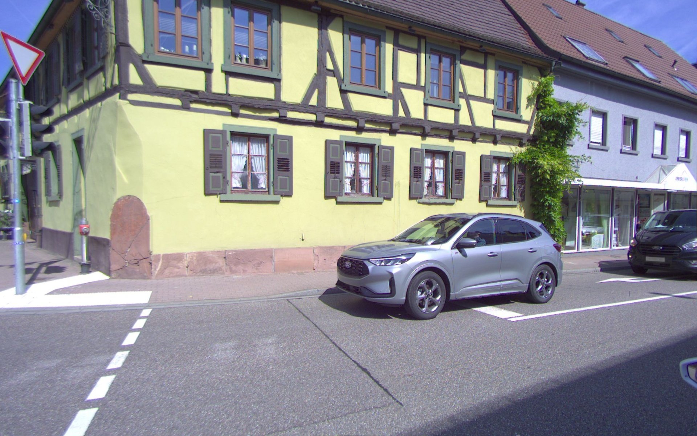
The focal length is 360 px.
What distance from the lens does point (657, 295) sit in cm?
721

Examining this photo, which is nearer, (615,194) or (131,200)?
(131,200)

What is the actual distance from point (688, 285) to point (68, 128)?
16065 millimetres

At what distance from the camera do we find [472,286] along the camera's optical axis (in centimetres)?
585

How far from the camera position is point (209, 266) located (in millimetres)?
8020

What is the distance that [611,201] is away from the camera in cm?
1592

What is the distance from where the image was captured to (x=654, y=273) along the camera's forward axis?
10.5 meters

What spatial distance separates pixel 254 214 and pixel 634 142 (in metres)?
16.3

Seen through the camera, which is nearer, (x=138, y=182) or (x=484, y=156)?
(x=138, y=182)

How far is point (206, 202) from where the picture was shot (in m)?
7.97

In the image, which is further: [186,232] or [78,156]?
[78,156]

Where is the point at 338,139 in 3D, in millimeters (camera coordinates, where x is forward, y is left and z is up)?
(9227, 331, 2016)

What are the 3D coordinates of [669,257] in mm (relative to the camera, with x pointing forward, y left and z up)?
(10301, -9176, -1007)

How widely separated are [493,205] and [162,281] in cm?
980

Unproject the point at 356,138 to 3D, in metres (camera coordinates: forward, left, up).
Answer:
(9.49, -0.14, 2.08)

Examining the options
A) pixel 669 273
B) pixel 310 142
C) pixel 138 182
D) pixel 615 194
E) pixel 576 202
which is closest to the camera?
pixel 138 182

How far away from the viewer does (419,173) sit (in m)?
10.4

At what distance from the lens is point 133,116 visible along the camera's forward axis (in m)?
7.30

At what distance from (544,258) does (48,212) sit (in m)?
13.8

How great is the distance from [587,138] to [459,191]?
709 cm

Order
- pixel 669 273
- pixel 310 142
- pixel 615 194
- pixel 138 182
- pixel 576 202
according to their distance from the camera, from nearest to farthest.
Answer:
1. pixel 138 182
2. pixel 310 142
3. pixel 669 273
4. pixel 576 202
5. pixel 615 194

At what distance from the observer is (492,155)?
1188 centimetres

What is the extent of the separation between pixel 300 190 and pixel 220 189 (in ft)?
6.23
